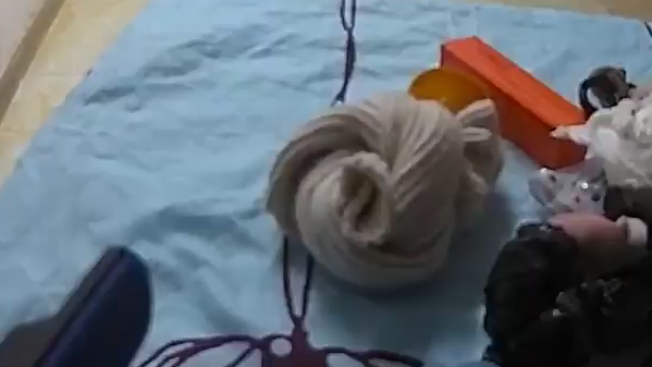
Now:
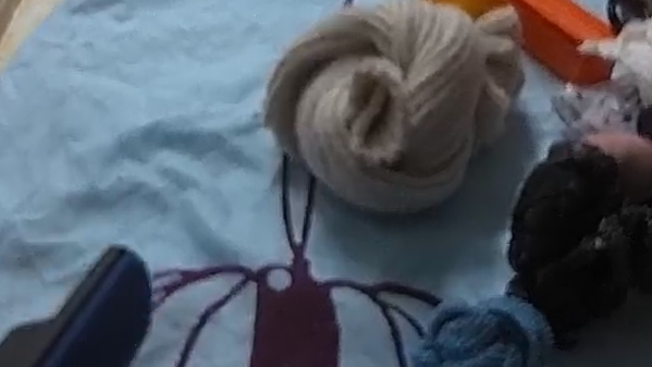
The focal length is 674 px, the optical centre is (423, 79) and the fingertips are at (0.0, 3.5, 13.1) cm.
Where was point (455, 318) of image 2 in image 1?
out of view
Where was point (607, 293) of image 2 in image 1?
[571, 358]
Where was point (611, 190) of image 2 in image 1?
[573, 266]
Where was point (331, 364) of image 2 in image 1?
out of view
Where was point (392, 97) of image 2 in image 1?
[378, 188]
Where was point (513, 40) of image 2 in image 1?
[490, 130]
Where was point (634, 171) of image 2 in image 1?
[595, 249]
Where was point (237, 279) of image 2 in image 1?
[244, 347]
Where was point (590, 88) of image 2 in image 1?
[563, 170]
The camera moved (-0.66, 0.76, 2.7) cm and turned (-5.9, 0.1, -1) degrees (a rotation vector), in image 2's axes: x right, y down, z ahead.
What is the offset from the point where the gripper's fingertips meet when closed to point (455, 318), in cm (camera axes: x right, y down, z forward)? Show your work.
Match in image 1: out of view, so can't triangulate
Estimated depth: about 16.6 cm
Right of the camera: about 0.8 cm
Down from the camera: about 6.2 cm
From the fingertips = (right, down, depth) - fingertips = (0.8, 6.2, 16.6) - (0.0, 3.5, 13.1) = (0.8, 2.7, 3.5) cm
Between the fingers? no
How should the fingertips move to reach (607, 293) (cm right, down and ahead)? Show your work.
Match in image 1: (571, 358)
Lens distortion: significant, but it mostly cancels in the depth
Corrected for the turn = (571, 358) rotated by (5.9, -0.1, 1) degrees = (560, 282)
Parallax in x = 560 - 607 = -47 px
Pixels from centre = 560 - 423 = 137 px
Depth = (focal length * move right - pixels from centre * move ahead) / parallax = (674 * (-0.66) - 137 * 2.7) / (-47) = (-444.84 - 369.9) / (-47) = -814.74 / (-47) = 17.3 cm
Right of the camera: about 5.0 cm
Down from the camera: about 5.9 cm
From the fingertips = (right, down, depth) - fingertips = (5.0, 5.9, 17.3) - (0.0, 3.5, 13.1) = (5.0, 2.4, 4.2) cm
Between the fingers? no
